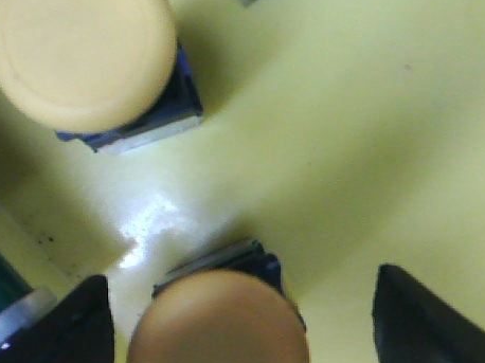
What's the fingertip-to-target distance if the target is the yellow tray @ (393,102)?
About 4.0 in.
Sideways adjustment for the yellow button @ (82,42)?
Left: 1.3 in.
Depth estimate for the yellow button @ (82,42), please.
About 4.2 in.
